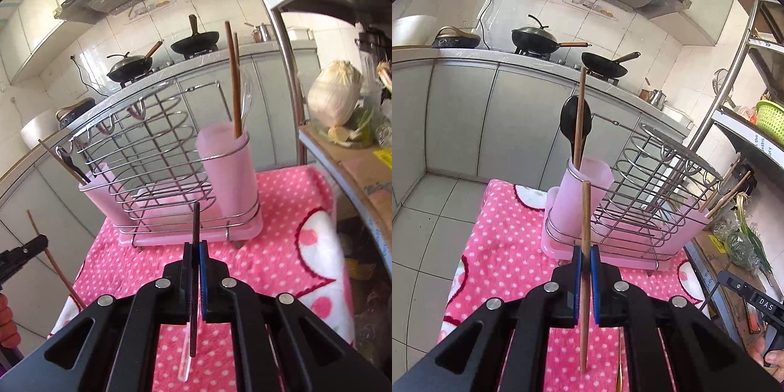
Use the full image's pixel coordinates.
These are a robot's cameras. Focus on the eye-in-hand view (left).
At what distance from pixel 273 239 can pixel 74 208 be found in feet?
3.538

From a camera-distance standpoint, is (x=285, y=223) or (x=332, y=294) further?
(x=285, y=223)

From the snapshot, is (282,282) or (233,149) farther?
(282,282)

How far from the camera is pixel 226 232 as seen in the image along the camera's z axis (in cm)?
25.8

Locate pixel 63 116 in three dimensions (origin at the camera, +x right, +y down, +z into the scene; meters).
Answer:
(-0.863, -0.526, 0.902)

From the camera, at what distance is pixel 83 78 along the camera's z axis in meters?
1.175

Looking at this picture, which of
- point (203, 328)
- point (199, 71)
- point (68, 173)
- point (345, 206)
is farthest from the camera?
point (68, 173)

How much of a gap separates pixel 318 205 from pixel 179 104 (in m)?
0.831

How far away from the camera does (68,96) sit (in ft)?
4.155

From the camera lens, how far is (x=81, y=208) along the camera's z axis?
995 mm

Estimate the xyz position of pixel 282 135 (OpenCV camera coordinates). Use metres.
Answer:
(0.489, -0.345, 0.937)

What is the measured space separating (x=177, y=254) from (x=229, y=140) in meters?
0.210

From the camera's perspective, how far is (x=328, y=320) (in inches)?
5.37

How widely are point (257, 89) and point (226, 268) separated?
947mm

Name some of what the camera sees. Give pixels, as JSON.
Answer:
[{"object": "dark chopstick", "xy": [195, 223]}, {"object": "clear plastic spoon", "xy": [186, 366]}, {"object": "rack", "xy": [160, 169]}]

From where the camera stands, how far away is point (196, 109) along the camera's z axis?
0.883 meters

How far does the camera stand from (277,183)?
332 millimetres

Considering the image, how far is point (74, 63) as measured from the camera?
1.066 m
